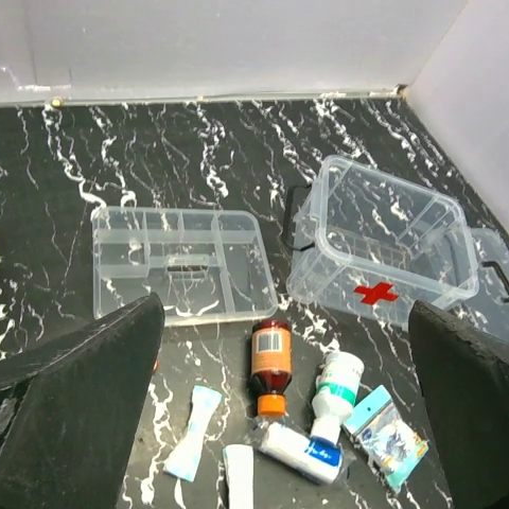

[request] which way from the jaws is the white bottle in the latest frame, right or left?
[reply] right
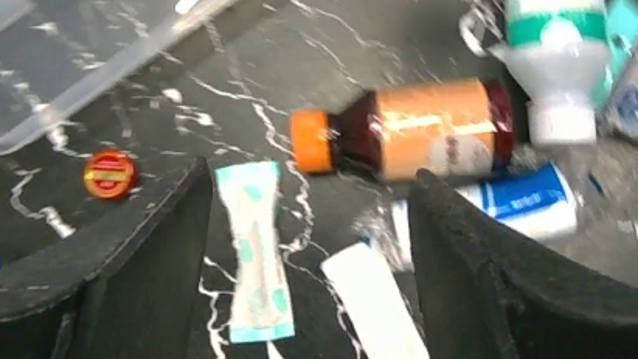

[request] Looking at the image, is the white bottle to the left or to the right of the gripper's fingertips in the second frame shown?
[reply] right
